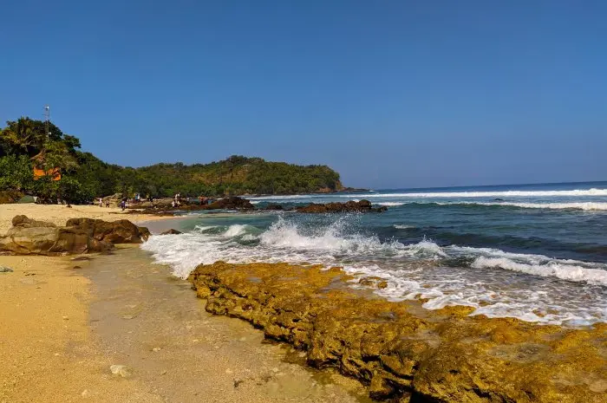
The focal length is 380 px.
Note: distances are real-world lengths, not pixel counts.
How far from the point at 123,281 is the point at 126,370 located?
502 centimetres

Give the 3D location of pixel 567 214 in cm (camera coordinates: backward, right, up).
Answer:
(-2255, 1578, -78)

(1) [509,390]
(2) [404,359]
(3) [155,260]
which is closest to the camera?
(1) [509,390]

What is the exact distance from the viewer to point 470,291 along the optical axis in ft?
19.7

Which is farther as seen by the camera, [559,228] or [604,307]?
[559,228]

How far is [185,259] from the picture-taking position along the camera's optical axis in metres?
10.7

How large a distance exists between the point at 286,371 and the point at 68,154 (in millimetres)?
63292

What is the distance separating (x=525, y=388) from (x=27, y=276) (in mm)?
9698

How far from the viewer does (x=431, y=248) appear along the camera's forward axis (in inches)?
429

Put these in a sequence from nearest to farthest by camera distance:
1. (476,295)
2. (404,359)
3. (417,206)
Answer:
(404,359) < (476,295) < (417,206)

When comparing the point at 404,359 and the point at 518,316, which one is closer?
the point at 404,359

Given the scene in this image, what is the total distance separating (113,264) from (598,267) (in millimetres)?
12126

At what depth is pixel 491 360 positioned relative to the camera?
326 cm

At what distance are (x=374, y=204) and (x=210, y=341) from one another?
1622 inches

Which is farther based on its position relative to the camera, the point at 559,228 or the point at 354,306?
the point at 559,228

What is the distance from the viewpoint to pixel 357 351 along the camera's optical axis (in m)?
4.05

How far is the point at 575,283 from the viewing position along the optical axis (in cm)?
664

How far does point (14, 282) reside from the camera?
7793mm

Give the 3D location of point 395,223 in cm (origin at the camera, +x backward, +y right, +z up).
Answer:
(-2184, 535, -126)

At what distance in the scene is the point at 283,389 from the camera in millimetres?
3822

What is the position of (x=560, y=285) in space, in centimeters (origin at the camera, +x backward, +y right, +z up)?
(-650, 443, -145)

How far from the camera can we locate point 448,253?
414 inches

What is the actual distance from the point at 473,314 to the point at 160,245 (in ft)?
40.3
